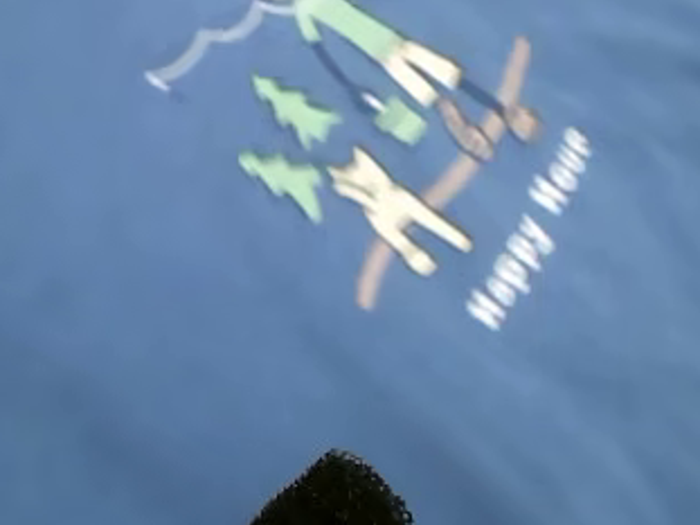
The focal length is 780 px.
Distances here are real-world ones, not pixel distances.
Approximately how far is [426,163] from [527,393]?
0.073 meters

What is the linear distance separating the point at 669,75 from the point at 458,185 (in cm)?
9.1

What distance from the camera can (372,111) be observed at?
0.806 ft

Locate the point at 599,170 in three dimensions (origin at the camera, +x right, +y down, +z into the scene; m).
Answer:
(0.079, -0.030, 0.266)

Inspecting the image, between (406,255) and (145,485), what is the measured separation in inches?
3.88

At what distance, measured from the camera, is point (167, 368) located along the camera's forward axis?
20.7 cm

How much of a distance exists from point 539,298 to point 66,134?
14.8cm

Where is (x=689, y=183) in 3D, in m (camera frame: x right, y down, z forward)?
(0.108, -0.026, 0.274)

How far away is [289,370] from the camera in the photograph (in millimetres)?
217

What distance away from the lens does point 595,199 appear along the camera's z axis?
26.3cm

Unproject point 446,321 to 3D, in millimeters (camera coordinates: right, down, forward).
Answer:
(27, 17, 236)

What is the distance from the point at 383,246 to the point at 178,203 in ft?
0.203

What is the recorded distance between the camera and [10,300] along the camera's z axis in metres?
0.198

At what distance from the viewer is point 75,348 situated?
0.201 meters

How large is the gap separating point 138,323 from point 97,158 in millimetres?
49

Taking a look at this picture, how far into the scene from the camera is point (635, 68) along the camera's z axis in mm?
280

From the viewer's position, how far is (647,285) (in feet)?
0.851

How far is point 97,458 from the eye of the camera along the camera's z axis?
0.642 ft
